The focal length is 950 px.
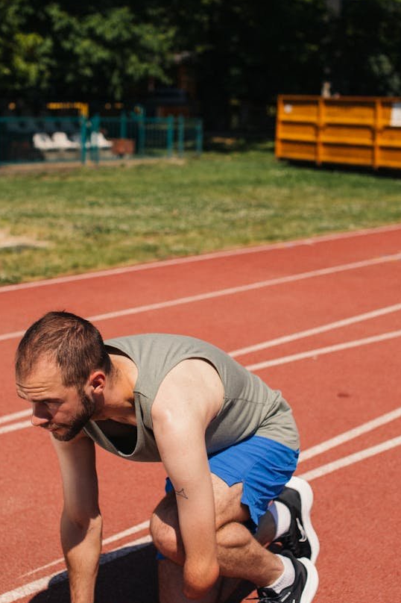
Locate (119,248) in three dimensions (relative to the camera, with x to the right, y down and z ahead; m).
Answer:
(-1.12, -0.74, 13.14)

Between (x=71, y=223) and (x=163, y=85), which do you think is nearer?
(x=71, y=223)

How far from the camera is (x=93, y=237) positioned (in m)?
14.0

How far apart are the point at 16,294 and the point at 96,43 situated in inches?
687

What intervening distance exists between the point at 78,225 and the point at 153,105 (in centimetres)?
2656

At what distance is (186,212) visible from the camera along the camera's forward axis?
55.6 ft

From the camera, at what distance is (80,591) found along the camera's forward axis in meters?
3.59

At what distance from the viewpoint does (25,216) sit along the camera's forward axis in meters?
16.2

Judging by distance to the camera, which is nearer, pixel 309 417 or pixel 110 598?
pixel 110 598

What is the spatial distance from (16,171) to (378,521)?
20.0 meters

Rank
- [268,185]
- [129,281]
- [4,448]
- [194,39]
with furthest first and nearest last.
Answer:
[194,39]
[268,185]
[129,281]
[4,448]

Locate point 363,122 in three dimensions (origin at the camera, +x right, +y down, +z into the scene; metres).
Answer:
(3.88, -4.26, 22.72)

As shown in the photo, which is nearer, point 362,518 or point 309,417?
point 362,518

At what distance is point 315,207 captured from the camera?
17.7m

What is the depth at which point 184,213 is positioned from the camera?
16760 millimetres

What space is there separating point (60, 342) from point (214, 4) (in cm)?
3445

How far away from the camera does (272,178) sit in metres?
22.8

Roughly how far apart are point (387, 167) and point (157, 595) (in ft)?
66.1

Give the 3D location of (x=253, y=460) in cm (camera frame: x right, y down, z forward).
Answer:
(20, 61, 364)

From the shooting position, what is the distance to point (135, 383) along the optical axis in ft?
10.7

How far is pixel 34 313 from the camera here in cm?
946

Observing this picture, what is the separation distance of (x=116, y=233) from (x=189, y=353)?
11134 mm

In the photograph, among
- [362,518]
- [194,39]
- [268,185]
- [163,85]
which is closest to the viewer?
[362,518]
